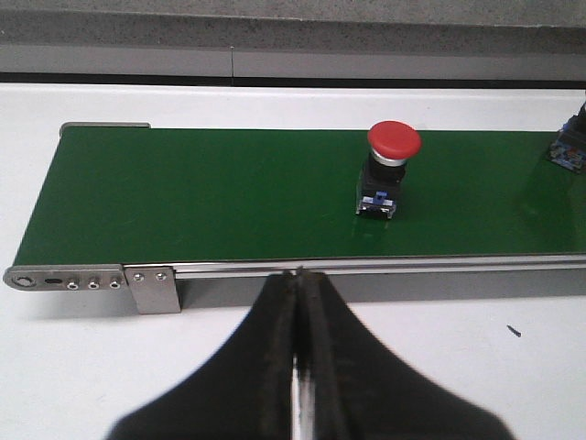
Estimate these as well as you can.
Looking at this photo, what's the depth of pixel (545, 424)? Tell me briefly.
Around 33.6 centimeters.
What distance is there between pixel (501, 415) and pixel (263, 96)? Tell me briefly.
Straight line: 42.1 centimeters.
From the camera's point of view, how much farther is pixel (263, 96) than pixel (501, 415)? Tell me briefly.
The gap is 23.4 centimeters.
